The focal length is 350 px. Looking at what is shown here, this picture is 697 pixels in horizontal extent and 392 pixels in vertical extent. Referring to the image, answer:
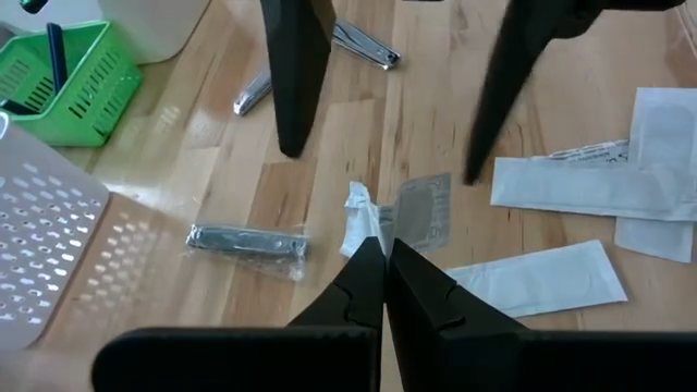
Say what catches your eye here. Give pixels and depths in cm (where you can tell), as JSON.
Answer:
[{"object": "silvery tube", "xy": [246, 242], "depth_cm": 21.5}, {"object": "white sachet", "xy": [364, 221]}]

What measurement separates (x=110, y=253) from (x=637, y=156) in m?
0.339

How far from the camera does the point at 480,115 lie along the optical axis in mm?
98

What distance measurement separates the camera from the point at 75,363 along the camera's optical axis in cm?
22.4

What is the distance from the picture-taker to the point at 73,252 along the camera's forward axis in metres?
0.257

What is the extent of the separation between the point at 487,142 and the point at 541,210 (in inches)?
4.22

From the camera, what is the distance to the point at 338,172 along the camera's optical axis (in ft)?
0.761

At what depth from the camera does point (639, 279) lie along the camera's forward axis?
15.5 cm

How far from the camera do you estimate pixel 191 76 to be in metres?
0.337

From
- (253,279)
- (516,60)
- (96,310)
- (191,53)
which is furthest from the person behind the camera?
(191,53)

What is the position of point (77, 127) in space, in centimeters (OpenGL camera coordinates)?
(-23.3, 6.1, -29.8)

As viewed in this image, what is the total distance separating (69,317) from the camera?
243 millimetres

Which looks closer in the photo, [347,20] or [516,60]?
[516,60]

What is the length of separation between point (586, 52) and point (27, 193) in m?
0.367

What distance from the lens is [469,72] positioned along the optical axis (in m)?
0.238

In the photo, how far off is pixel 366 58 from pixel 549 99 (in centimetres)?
13.3

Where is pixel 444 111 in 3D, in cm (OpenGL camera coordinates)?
(6.1, 5.7, -23.0)

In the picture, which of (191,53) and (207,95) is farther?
(191,53)
